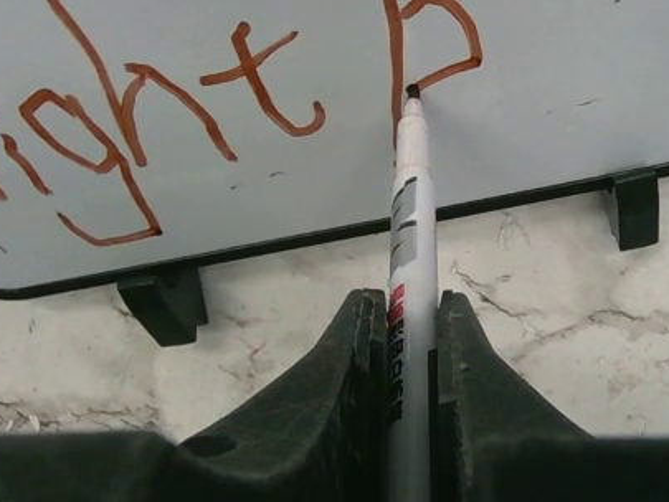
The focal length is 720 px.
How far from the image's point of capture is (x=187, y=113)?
19.8 cm

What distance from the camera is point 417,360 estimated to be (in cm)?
12.3

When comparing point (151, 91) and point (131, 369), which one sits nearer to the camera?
point (151, 91)

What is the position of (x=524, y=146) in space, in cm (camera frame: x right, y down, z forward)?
(5.5, -3.0, 20.2)

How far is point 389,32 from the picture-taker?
0.175 metres

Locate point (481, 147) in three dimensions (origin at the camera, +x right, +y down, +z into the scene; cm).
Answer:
(4.3, -3.0, 20.2)

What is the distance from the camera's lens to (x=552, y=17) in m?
0.169

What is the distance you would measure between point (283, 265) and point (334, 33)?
105 millimetres

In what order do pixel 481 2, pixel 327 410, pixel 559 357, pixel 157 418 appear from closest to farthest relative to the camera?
pixel 327 410 < pixel 481 2 < pixel 559 357 < pixel 157 418

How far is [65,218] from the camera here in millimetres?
230

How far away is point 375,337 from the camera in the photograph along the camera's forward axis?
0.126 meters

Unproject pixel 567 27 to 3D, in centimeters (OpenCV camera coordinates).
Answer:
(5.8, -5.6, 17.1)

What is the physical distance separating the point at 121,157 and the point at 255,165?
37 mm

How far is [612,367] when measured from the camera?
23.5 centimetres

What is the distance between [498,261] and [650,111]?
0.251 feet

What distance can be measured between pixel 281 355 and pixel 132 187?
3.15 inches

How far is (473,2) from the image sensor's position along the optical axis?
0.549 feet

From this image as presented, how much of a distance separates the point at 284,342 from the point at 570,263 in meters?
0.104

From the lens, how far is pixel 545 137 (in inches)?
7.82

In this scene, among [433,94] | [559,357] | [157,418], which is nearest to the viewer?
[433,94]

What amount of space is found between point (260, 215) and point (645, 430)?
0.479ft

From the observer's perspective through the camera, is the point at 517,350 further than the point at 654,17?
Yes

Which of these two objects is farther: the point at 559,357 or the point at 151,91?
the point at 559,357
